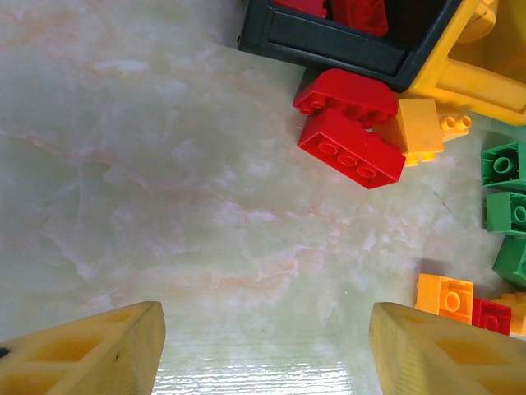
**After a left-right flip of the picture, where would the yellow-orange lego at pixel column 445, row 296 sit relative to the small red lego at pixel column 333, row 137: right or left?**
left

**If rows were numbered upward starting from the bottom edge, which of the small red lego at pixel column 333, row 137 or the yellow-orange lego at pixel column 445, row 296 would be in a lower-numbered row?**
the yellow-orange lego

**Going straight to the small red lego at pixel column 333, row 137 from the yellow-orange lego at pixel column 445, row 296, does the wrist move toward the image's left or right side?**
left

